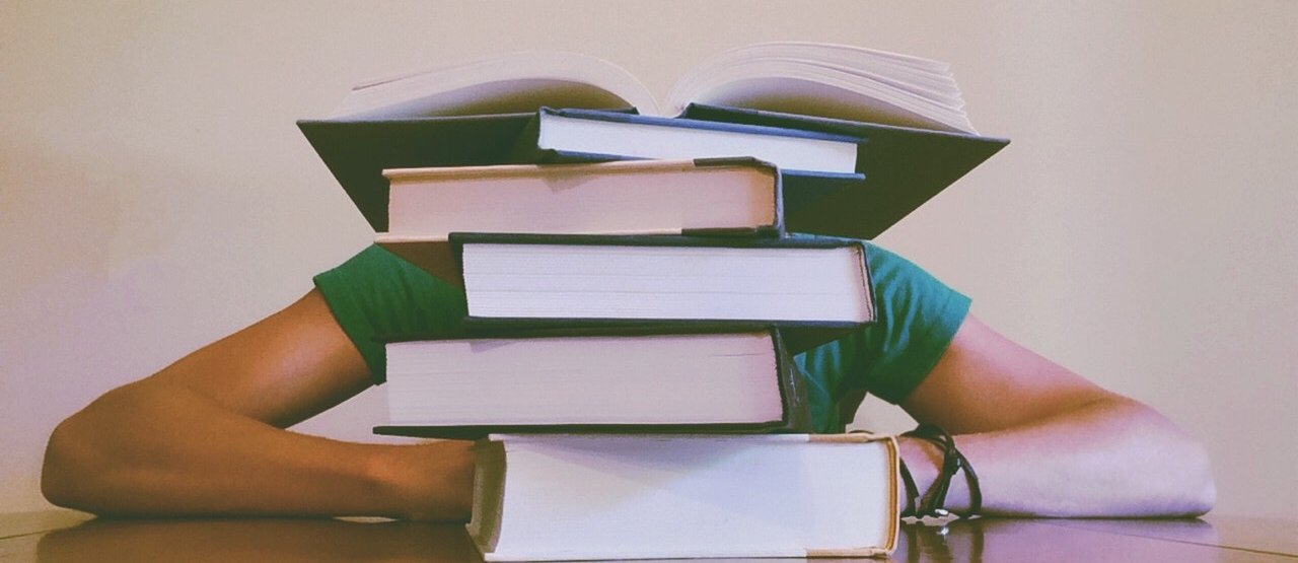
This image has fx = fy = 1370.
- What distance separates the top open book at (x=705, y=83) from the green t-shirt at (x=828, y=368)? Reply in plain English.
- ~400 mm
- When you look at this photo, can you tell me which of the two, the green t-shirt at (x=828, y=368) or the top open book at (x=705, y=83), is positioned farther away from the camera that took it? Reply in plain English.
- I'd go with the green t-shirt.
